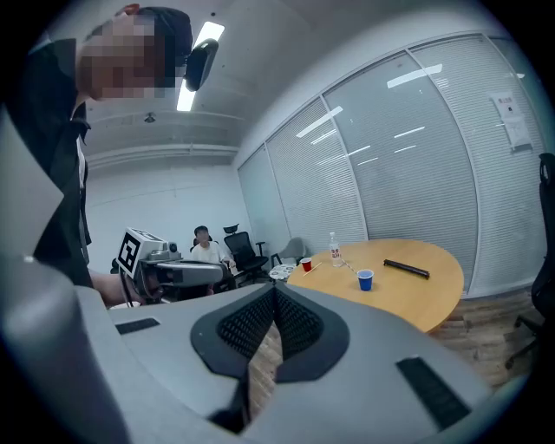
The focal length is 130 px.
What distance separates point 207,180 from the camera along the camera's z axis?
256.3 centimetres

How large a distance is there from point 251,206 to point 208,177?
115.0 cm

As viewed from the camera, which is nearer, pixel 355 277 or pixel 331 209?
pixel 355 277

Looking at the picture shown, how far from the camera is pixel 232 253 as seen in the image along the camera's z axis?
2.132 metres

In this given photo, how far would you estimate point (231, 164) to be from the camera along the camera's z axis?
9.509ft

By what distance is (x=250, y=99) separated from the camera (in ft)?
6.659

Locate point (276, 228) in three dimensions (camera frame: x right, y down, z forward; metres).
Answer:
(-0.025, 0.143, 2.232)

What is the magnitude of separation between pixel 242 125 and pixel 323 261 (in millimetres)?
2942

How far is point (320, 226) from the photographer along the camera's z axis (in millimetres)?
1585

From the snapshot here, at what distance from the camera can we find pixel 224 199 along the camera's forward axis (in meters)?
2.703

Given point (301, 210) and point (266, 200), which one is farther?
point (266, 200)

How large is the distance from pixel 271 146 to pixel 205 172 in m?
1.626

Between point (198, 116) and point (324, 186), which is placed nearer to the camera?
point (324, 186)

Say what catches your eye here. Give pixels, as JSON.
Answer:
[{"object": "seated person", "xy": [205, 248]}]

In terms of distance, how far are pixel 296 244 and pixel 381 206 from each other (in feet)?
3.683

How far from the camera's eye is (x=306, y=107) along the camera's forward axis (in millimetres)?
1318

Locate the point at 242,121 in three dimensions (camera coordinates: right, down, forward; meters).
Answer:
(-0.748, -2.090, 2.350)

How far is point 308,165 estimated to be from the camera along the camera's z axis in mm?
1524
